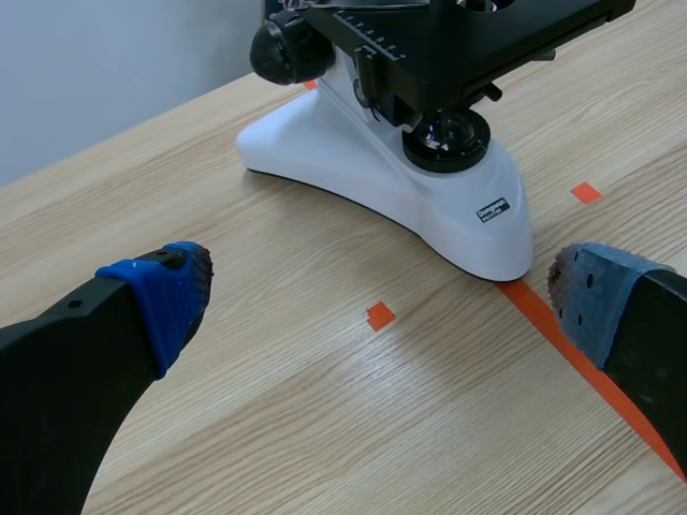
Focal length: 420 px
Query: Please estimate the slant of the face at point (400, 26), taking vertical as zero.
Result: approximately 88°
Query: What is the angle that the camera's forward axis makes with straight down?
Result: approximately 35°
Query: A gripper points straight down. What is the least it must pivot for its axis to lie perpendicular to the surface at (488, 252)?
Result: approximately 65°
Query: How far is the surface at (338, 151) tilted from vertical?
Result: approximately 59°
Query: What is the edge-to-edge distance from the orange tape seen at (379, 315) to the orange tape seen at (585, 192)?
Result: approximately 196 mm
